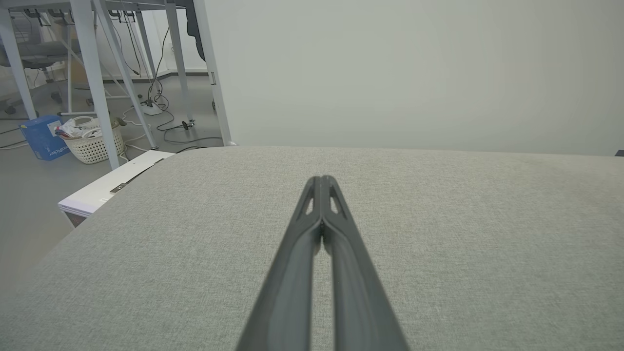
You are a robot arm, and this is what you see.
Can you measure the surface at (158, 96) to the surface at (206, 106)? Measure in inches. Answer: 22.5 in
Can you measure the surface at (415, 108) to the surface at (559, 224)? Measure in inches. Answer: 16.8 in
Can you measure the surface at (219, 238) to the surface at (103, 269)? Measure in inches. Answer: 4.8 in
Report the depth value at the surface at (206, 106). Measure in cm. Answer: 191.5 cm
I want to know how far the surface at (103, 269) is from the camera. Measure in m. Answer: 0.240 m
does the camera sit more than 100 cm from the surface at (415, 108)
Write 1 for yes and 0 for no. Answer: 0
